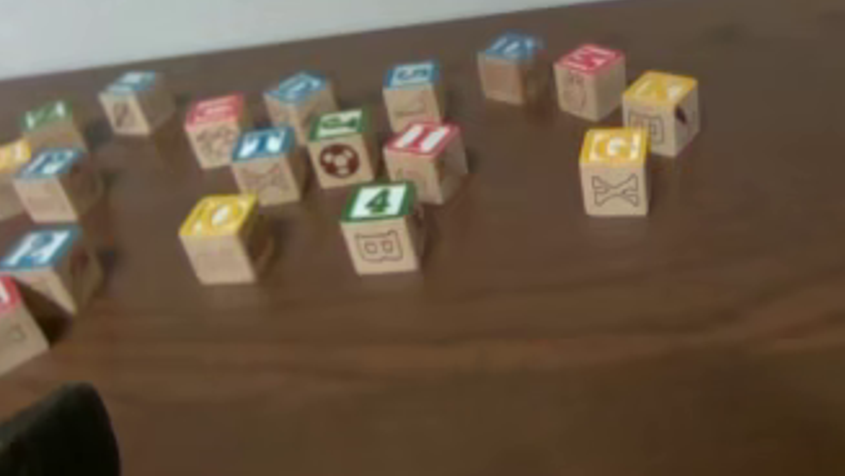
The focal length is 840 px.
Prompt: Determine how far the end effector tips are from the yellow block at (616, 146).
Response: 305 mm

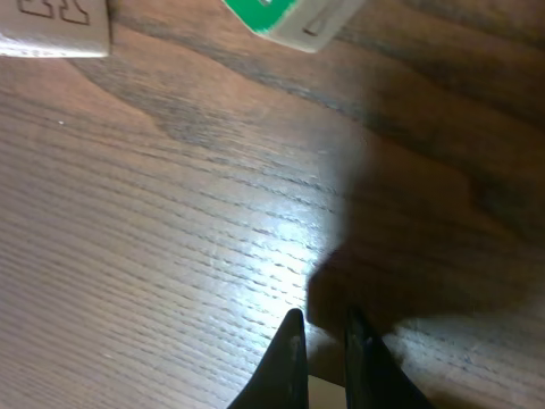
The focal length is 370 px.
Prompt: Determine how far the end effector tips are from the cube at (6, 27).
Response: 93 mm

